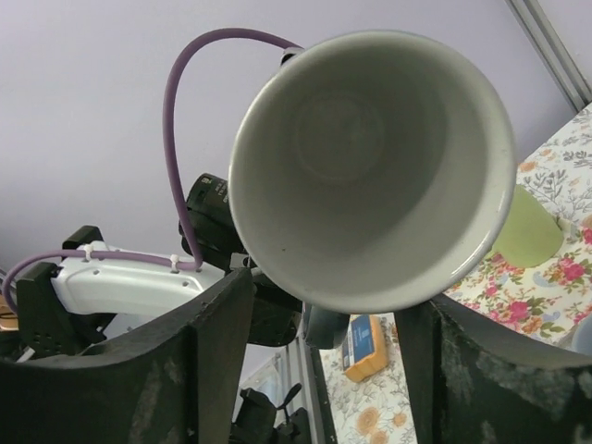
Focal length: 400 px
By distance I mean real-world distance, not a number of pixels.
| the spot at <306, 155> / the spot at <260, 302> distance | 0.211 m. |
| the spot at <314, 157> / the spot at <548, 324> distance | 0.435 m. |
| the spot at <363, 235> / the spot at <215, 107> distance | 0.653 m. |
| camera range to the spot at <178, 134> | 0.731 m. |
